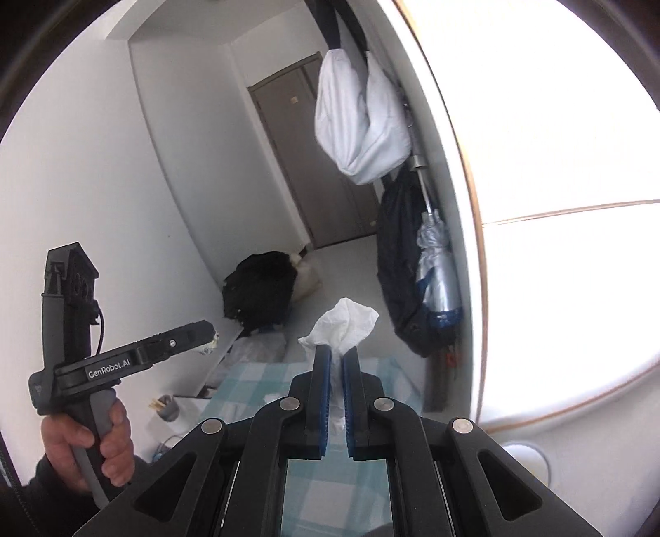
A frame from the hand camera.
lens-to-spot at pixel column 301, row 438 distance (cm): 7
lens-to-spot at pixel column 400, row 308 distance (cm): 58
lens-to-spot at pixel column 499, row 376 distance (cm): 39
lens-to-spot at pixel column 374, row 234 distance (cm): 254
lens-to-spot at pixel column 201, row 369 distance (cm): 121
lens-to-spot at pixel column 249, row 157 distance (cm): 204
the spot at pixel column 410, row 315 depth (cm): 56
